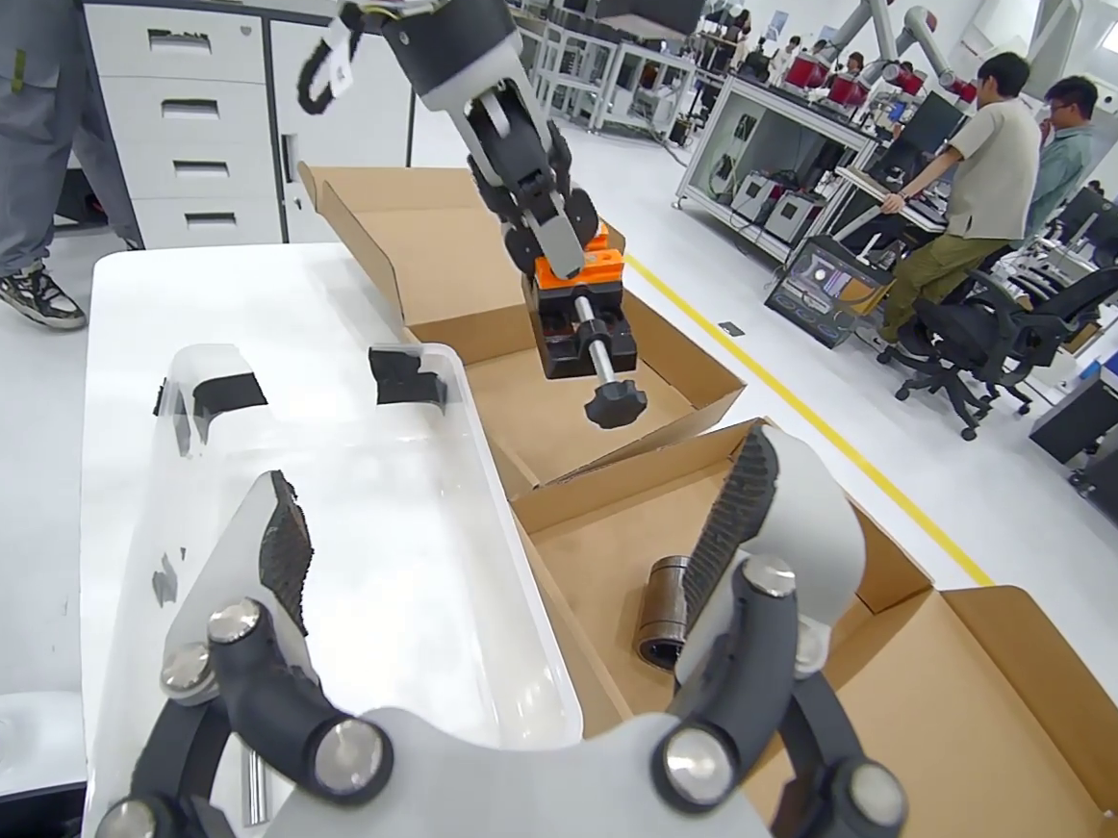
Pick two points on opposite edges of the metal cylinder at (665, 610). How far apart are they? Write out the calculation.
True size ≈ 8.1 cm
Edge pixels: (654, 665), (677, 556)
Size in the image = √((677 − 654)² + (665 − 556)²) = 111 px
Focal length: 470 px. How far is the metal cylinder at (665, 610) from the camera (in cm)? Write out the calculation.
Distance = focal length × true size / size in the image = 470 × 8.1 / 111 = 34.3 cm
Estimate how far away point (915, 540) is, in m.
1.686
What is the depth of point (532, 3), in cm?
383.1
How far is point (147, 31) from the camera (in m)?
0.840
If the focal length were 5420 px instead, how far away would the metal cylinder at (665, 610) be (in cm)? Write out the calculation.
Distance = focal length × true size / size in the image = 5420 × 8.1 / 111 = 395.5 cm
